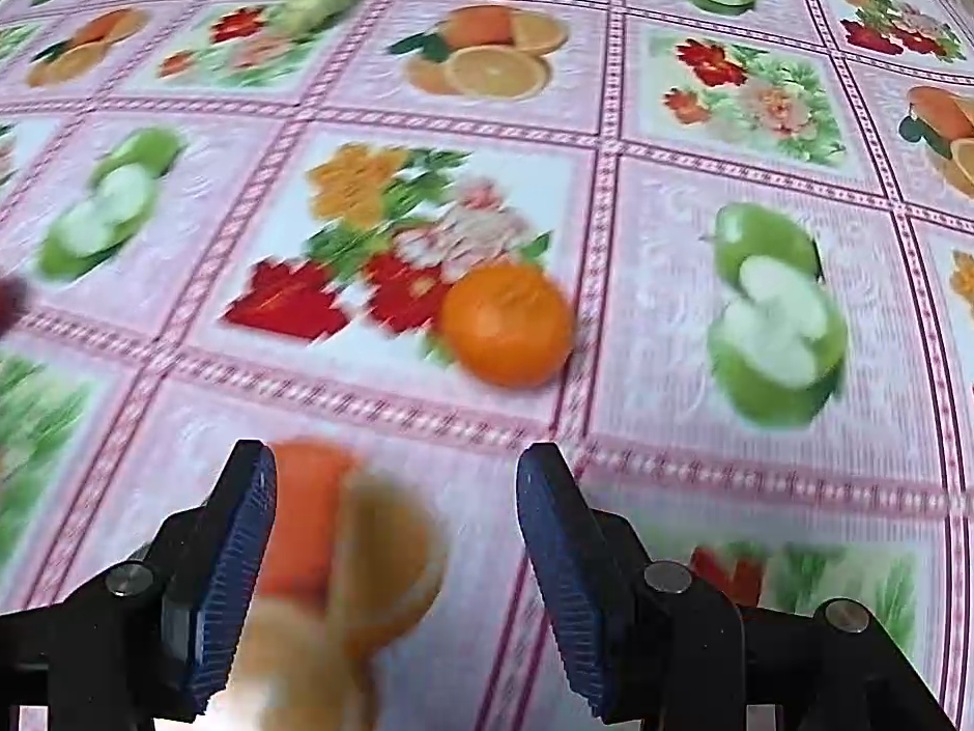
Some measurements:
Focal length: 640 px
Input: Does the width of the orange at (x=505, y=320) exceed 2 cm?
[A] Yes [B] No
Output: A
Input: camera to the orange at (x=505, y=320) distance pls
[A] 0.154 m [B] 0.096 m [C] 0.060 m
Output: A
